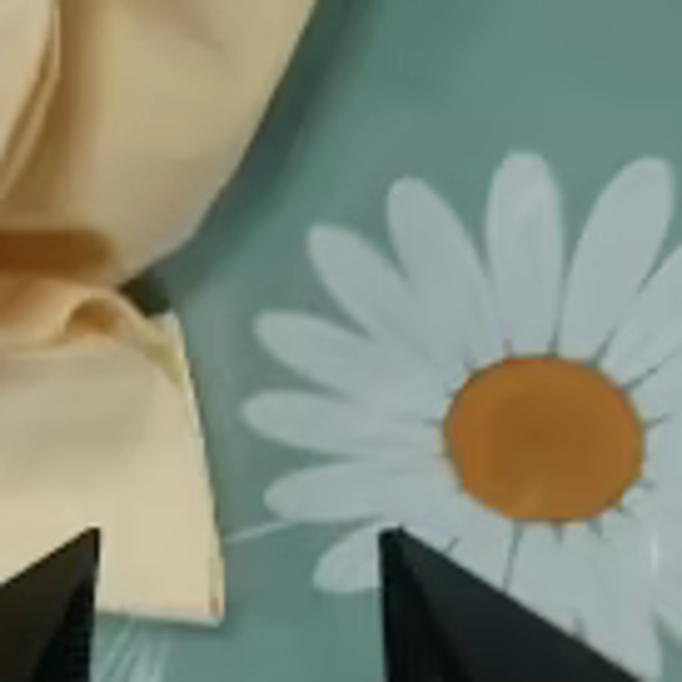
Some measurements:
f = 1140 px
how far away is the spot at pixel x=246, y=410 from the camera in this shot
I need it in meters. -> 0.257 m from the camera.
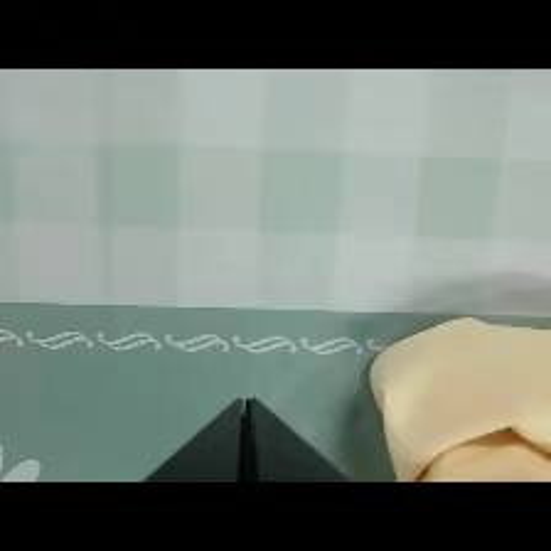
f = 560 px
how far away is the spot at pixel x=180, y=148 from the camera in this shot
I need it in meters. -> 0.294 m from the camera.
